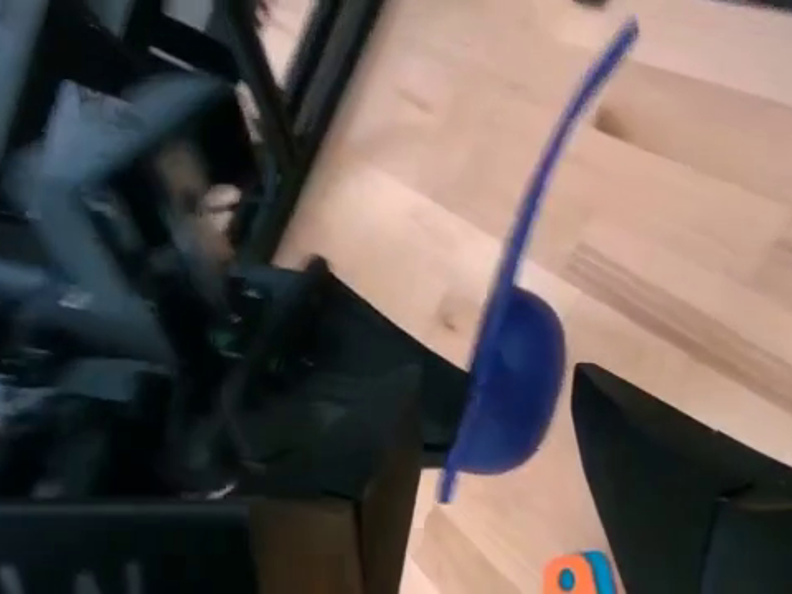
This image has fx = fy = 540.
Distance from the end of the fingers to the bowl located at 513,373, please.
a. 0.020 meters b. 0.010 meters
a

